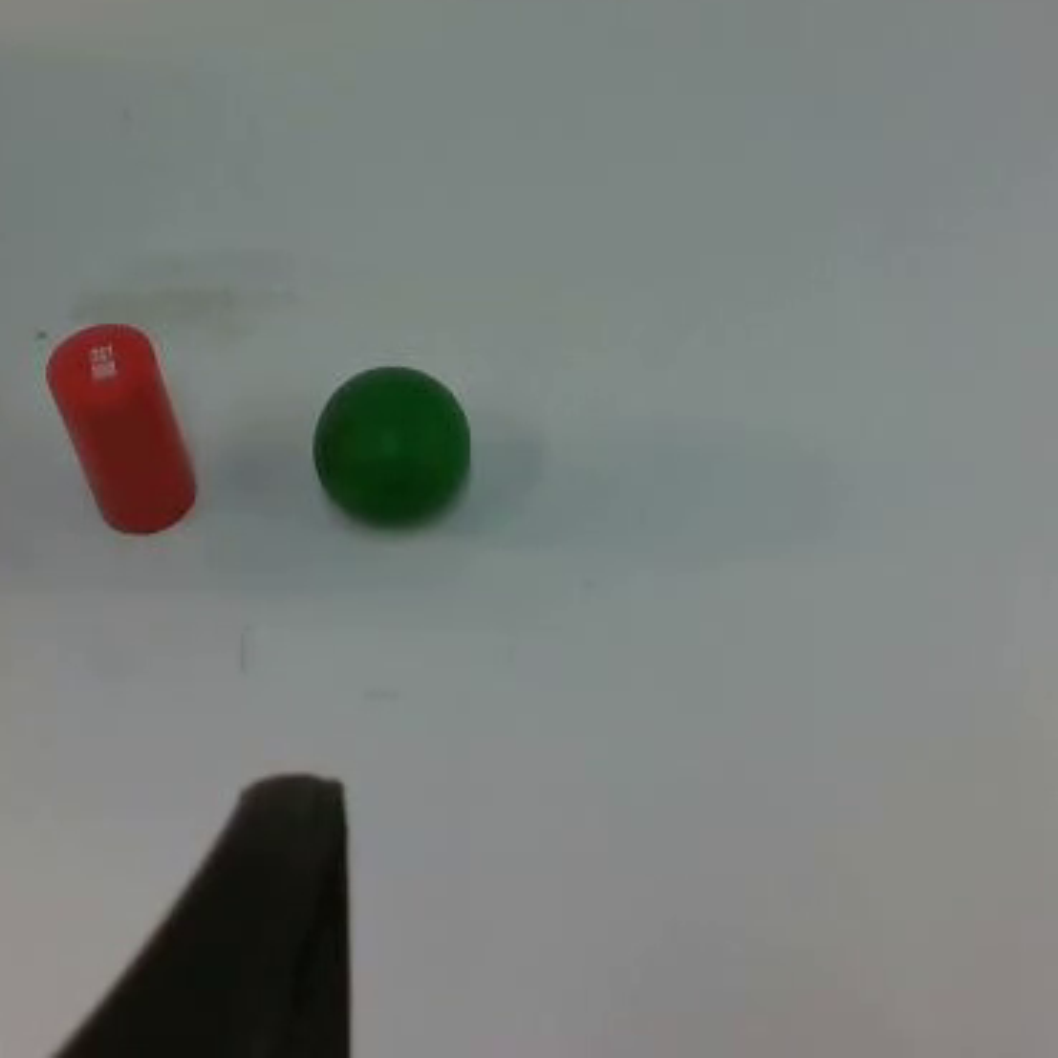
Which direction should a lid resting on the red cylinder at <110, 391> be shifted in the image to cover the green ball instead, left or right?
Right.
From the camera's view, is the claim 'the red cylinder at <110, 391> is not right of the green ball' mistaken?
No.
